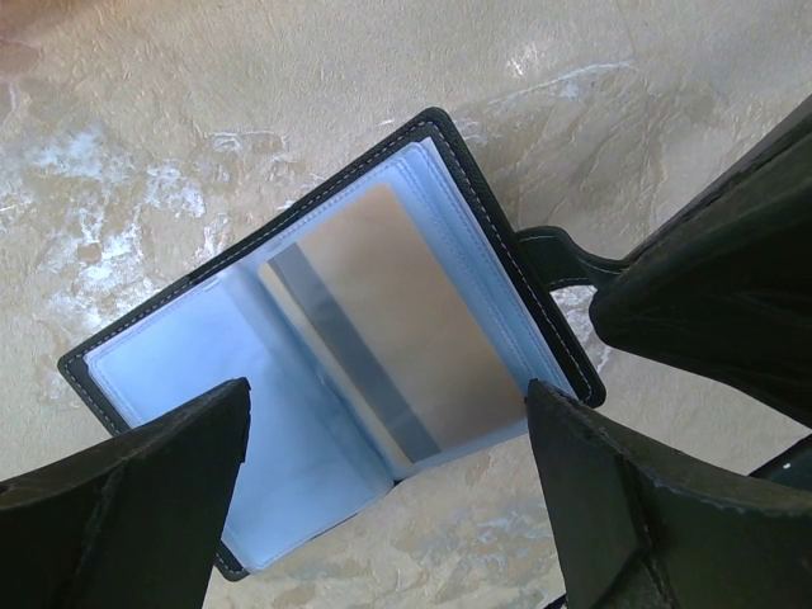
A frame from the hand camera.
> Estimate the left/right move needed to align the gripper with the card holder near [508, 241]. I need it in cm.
3.5 to the right
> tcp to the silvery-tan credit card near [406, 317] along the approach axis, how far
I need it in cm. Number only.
1.9
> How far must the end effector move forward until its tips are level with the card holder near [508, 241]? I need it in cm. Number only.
2.6
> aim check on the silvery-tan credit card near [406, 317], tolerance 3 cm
Yes.
